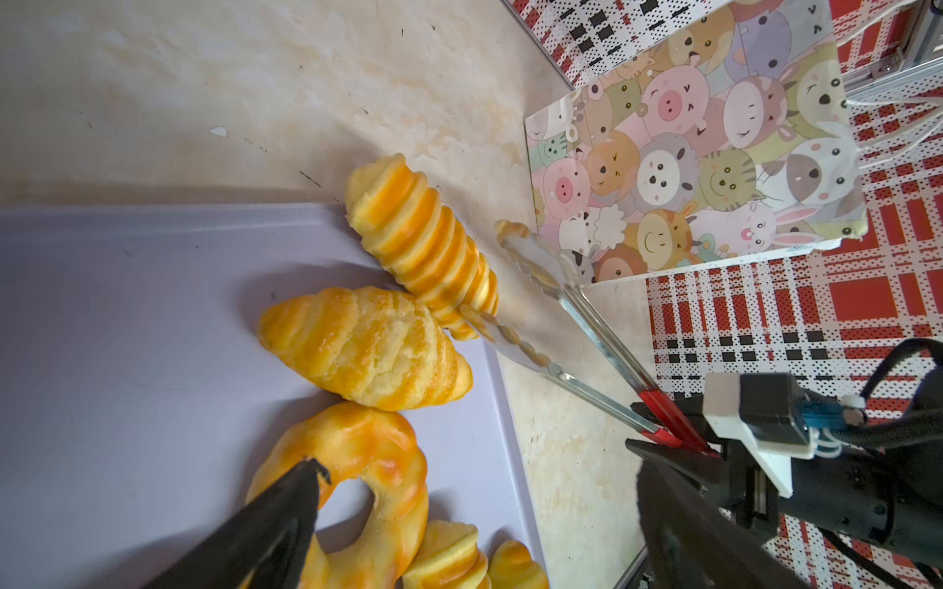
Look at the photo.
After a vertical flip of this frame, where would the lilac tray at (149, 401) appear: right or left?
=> Left.
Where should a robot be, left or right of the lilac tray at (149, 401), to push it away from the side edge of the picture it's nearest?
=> Left.
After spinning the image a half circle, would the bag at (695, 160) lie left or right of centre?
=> Left.
